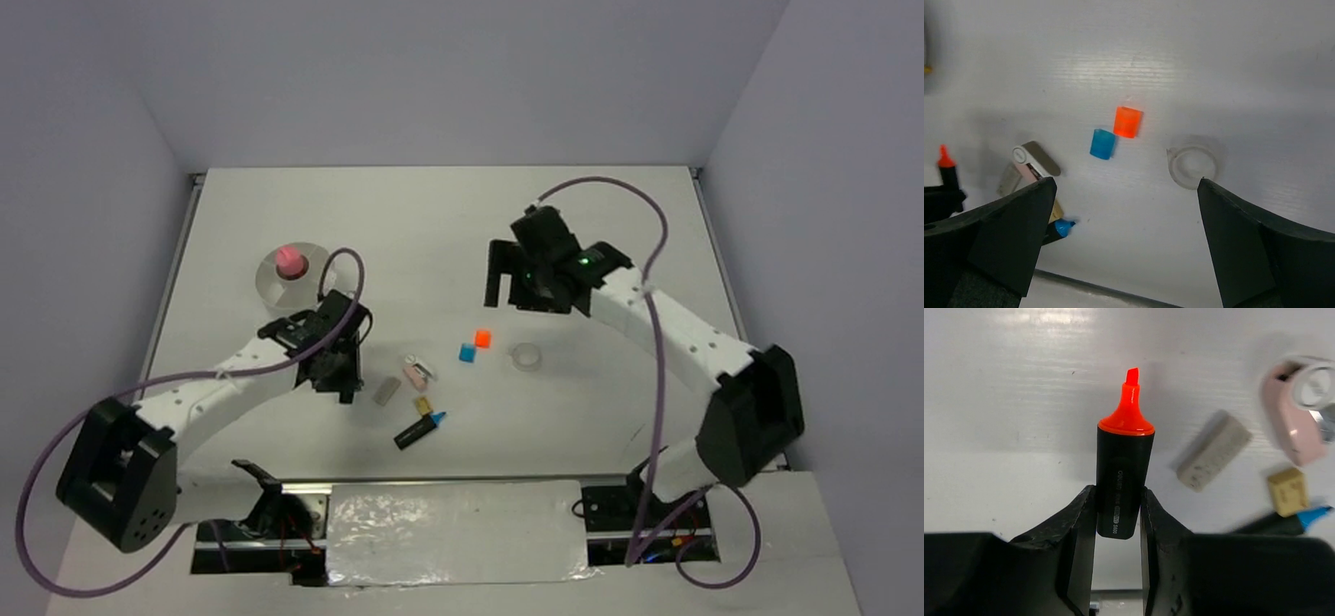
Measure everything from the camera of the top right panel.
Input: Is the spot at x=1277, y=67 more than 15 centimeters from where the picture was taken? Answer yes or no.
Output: Yes
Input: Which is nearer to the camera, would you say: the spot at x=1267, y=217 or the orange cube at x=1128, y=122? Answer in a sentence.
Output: Of the orange cube at x=1128, y=122 and the spot at x=1267, y=217, the one nearer the lens is the spot at x=1267, y=217.
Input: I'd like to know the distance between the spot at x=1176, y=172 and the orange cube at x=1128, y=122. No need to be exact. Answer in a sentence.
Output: Between the spot at x=1176, y=172 and the orange cube at x=1128, y=122, the distance is 8 centimeters.
